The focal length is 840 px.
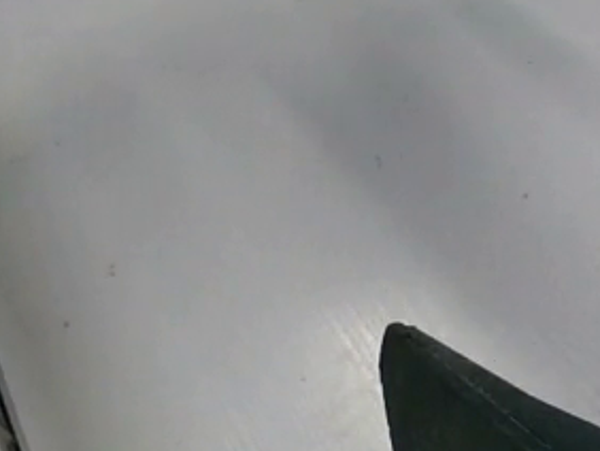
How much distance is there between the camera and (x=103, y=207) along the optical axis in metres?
0.495

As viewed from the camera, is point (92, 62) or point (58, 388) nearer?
point (58, 388)

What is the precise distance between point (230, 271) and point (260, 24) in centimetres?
17.8

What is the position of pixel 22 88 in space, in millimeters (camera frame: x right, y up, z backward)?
(-199, 99, -579)

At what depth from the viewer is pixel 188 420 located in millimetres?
405

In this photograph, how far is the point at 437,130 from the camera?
45.2 centimetres

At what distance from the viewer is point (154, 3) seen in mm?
581

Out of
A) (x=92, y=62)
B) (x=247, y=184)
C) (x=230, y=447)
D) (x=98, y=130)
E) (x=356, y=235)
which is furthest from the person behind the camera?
(x=92, y=62)

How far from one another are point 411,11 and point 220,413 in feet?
0.850

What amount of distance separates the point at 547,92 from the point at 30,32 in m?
0.373

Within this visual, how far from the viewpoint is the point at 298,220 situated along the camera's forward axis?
448 millimetres

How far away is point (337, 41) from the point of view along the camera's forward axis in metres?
0.508

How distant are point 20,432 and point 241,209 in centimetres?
17.0

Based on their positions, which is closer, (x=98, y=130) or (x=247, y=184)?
(x=247, y=184)

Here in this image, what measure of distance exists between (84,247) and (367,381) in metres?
0.192

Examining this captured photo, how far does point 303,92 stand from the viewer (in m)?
0.495

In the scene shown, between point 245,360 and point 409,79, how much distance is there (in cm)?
18.2

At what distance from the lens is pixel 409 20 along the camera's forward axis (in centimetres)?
49.9

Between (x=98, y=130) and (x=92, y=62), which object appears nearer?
(x=98, y=130)

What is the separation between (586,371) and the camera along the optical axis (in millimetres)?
366

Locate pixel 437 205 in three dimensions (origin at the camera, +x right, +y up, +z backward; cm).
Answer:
(6.6, 1.0, -42.9)

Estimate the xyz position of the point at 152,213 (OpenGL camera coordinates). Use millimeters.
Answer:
(-87, 7, -481)

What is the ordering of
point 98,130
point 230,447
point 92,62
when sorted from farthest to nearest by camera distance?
point 92,62
point 98,130
point 230,447
